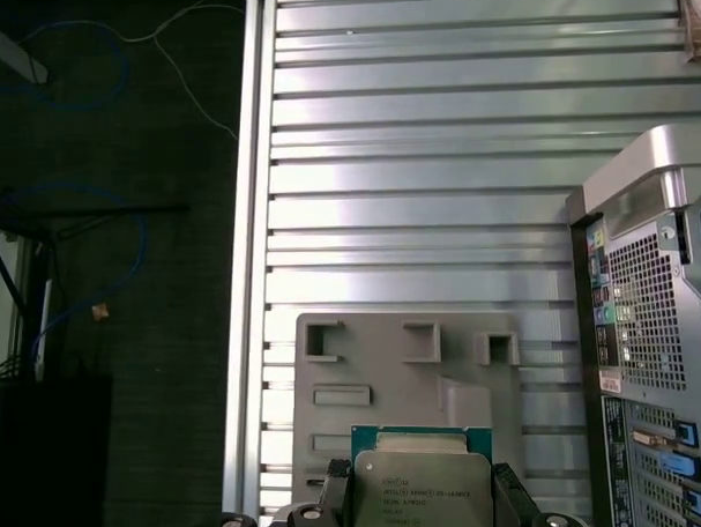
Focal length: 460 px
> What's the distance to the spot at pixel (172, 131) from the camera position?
1447 millimeters
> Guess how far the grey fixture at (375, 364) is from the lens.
448 millimeters
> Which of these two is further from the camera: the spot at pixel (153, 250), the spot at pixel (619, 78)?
the spot at pixel (153, 250)
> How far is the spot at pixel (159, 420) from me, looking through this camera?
1283 millimeters
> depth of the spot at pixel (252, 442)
452 millimeters
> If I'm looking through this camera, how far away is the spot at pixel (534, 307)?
453 millimeters
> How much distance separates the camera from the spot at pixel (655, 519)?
367 millimeters
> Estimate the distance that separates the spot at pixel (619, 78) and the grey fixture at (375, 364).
403 millimeters
